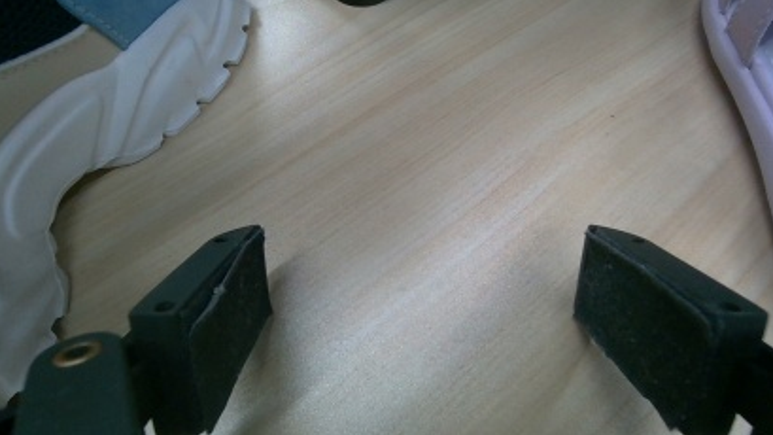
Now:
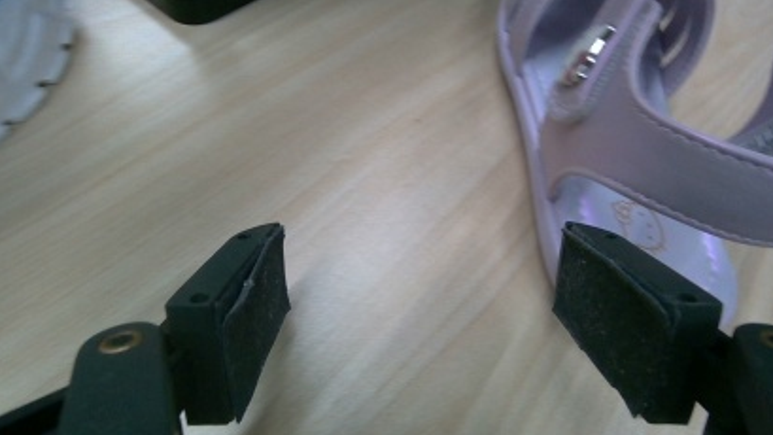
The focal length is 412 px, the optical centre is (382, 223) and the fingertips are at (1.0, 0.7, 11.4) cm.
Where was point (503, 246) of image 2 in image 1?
[735, 269]
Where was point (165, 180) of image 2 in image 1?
[348, 167]
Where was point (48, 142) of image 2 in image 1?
[233, 124]
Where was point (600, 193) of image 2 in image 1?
out of view
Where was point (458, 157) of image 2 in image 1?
[665, 161]
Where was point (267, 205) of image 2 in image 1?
[457, 201]
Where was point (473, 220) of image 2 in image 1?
[692, 235]
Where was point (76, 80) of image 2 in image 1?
[254, 61]
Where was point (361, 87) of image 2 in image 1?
[545, 77]
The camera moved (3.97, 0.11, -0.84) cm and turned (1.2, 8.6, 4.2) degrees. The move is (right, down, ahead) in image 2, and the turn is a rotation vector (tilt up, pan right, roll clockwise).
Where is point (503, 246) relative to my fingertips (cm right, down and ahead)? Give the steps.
In image 1: (735, 269)
Lens distortion: small
With the camera's turn undone = (735, 269) rotated by (-1.2, -8.6, -4.2) degrees = (642, 251)
Parallax in x = 642 - 503 = 139 px
Pixels from centre = 642 - 382 = 260 px
Depth = (focal length × move right - pixels from centre × move ahead) / parallax = (412 × 3.97 - 260 × (-0.84)) / 139 = (1635.64 - (-218.4)) / 139 = 1854.04 / 139 = 13.3 cm
Right of the camera = (x - centre x) × depth / focal length = (503 - 382) × 13.3 / 412 = 3.9 cm
Down from the camera = (y - centre y) × depth / focal length = (246 - 223) × 13.3 / 412 = 0.7 cm
Offset = (right, down, depth) - fingertips = (3.9, 0.7, 13.3) - (1.0, 0.7, 11.4) = (2.9, 0.0, 1.9) cm
If I closed now, would that point be between the fingertips? no
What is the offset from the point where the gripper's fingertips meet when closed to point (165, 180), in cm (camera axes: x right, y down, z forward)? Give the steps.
In image 1: (348, 167)
Lens distortion: small
With the camera's turn undone = (348, 167) rotated by (-1.2, -8.6, -4.2) degrees = (281, 179)
Parallax in x = 281 - 165 = 116 px
Pixels from centre = 281 - 382 = -101 px
Depth = (focal length × move right - pixels from centre × move ahead) / parallax = (412 × 3.97 - (-101) × (-0.84)) / 116 = (1635.64 - 84.84) / 116 = 1550.8 / 116 = 13.4 cm
Right of the camera = (x - centre x) × depth / focal length = (165 - 382) × 13.4 / 412 = -7.1 cm
Down from the camera = (y - centre y) × depth / focal length = (180 - 223) × 13.4 / 412 = -1.4 cm
Offset = (right, down, depth) - fingertips = (-7.1, -1.4, 13.4) - (1.0, 0.7, 11.4) = (-8.1, -2.1, 2.0) cm
If I closed now, would that point be between the fingertips? no
